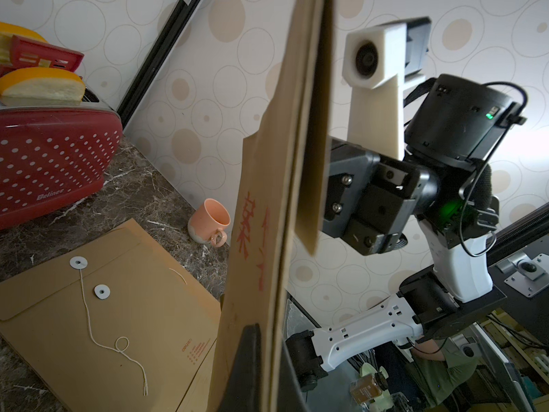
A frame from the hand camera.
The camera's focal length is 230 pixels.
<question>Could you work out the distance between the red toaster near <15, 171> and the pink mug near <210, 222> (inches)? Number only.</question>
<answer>14.4</answer>
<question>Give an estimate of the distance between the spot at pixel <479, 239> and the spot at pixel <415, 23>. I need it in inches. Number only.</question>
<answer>9.8</answer>
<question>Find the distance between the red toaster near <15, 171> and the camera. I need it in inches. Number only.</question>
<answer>10.6</answer>
